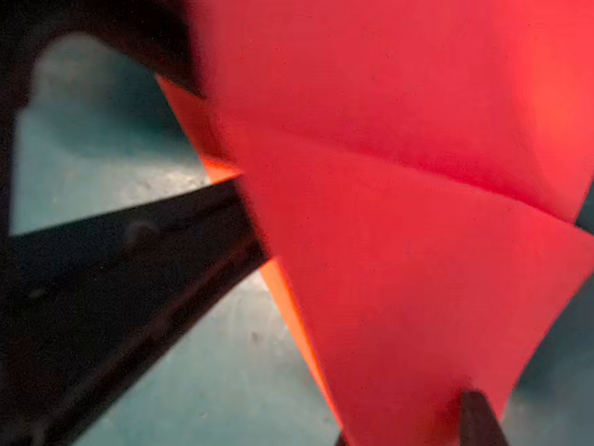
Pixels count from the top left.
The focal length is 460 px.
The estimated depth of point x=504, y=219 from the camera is 0.088 m.
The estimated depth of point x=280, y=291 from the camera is 0.115 m.
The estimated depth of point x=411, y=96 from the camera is 0.088 m.
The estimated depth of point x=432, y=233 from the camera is 0.089 m.
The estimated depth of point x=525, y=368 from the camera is 0.104 m.
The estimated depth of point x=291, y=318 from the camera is 0.117 m.
